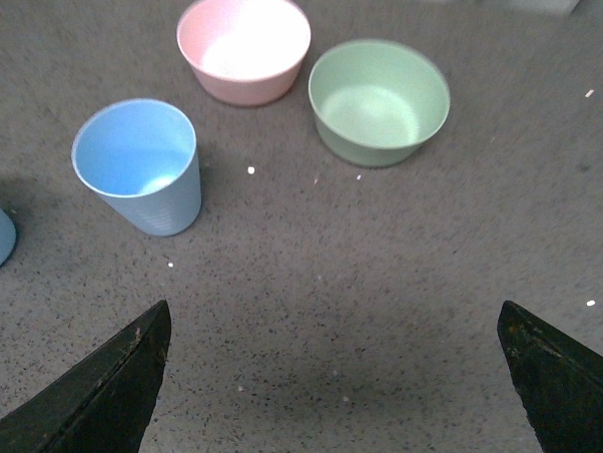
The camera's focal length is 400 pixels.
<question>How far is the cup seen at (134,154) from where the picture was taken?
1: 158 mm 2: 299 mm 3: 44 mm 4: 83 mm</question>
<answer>2</answer>
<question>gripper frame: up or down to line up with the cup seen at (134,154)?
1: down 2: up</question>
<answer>1</answer>
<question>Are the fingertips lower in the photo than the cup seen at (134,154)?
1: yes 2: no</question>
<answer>1</answer>
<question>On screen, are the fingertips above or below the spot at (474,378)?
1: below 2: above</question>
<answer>2</answer>
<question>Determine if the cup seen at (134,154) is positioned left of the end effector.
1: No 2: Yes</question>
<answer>2</answer>
